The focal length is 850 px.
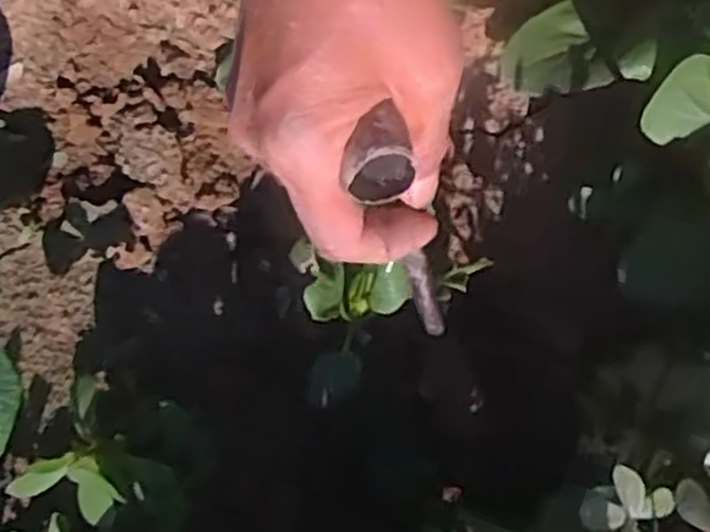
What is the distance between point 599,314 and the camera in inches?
15.38

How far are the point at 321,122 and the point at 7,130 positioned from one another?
214 millimetres

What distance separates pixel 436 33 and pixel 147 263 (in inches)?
7.75

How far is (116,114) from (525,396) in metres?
0.231

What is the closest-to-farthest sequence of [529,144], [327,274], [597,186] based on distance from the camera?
[327,274]
[597,186]
[529,144]

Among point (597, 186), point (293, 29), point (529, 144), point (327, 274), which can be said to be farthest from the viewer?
point (529, 144)

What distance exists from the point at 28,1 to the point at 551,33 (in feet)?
0.809

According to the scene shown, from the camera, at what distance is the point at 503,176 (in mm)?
411

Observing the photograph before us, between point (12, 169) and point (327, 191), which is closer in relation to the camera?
point (327, 191)

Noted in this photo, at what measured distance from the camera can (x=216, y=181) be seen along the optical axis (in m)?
0.395

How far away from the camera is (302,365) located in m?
0.394

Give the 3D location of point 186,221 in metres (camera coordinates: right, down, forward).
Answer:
(-0.080, -0.021, 0.392)

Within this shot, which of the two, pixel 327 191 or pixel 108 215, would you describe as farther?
pixel 108 215

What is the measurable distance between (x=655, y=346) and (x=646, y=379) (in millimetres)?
14

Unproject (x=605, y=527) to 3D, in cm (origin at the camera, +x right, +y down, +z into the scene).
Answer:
(7.9, 8.3, 28.7)

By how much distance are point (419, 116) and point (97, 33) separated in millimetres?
207

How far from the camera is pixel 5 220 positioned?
0.393 m

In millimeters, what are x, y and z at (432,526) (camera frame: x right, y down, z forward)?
(30, 103, 348)

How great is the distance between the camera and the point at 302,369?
0.394 meters

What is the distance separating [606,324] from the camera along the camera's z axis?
0.389 m

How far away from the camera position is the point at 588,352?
38.9 cm

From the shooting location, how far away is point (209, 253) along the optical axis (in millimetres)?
393

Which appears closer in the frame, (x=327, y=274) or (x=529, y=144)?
(x=327, y=274)
